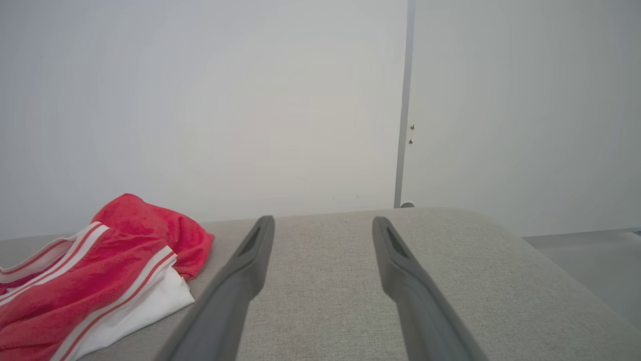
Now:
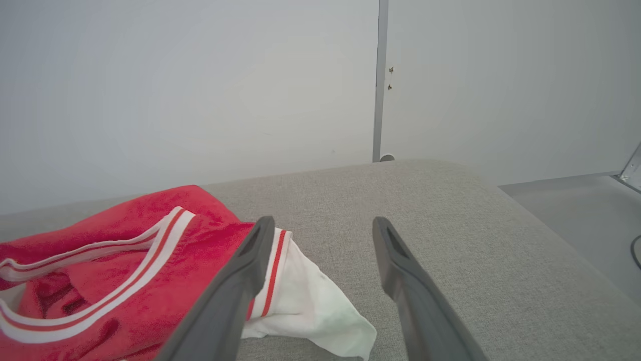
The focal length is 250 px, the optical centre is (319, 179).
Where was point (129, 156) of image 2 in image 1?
[174, 190]
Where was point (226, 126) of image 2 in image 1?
[263, 168]
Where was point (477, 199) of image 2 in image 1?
[500, 245]
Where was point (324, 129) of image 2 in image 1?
[350, 175]
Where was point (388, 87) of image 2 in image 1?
[410, 142]
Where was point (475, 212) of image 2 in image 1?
[498, 257]
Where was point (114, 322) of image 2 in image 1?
hidden
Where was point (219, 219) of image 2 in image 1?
moved
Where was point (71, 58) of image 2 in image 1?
[142, 105]
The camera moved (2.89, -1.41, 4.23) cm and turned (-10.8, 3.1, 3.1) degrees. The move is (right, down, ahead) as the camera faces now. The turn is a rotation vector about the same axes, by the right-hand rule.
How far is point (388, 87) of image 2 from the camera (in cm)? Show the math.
Same point in image 1: (410, 142)
Lens distortion: small
Corrected for the turn = (410, 142) rotated by (10.8, -3.1, -3.1) degrees = (395, 88)
Parallax in x = 395 - 388 = 7 px, too small to triangulate
Depth ~ 57.8 cm
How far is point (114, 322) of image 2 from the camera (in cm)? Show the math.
Same point in image 1: hidden, so can't triangulate
Depth ~ 15.8 cm
